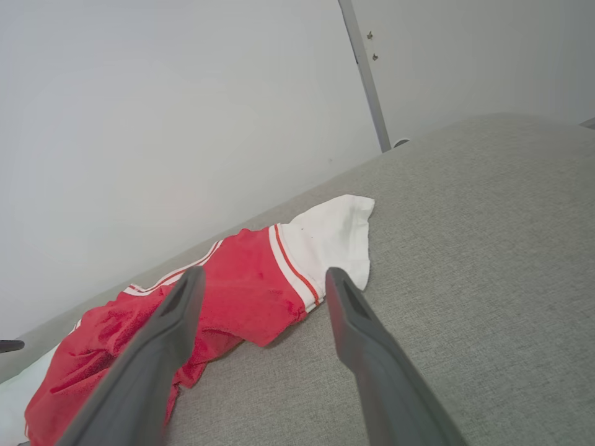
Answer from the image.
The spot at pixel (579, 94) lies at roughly 71.5cm from the camera.
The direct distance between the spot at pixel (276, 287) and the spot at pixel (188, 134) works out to 37.1cm.
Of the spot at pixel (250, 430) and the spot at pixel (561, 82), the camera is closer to the spot at pixel (250, 430).
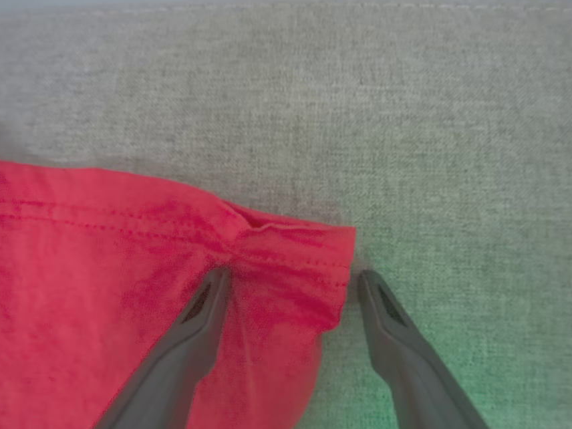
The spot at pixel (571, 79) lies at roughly 12.6cm from the camera.
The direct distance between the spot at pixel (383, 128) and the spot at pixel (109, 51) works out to 12.0cm.
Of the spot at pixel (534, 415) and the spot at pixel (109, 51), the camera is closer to the spot at pixel (534, 415).
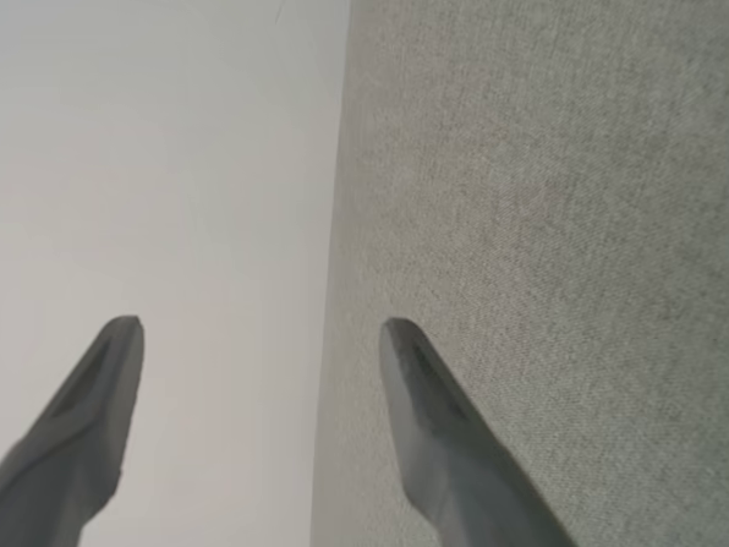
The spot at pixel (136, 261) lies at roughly 57.7cm from the camera.
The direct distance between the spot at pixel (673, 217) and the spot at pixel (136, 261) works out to 52.8cm.
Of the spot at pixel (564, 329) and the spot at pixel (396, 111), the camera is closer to the spot at pixel (564, 329).
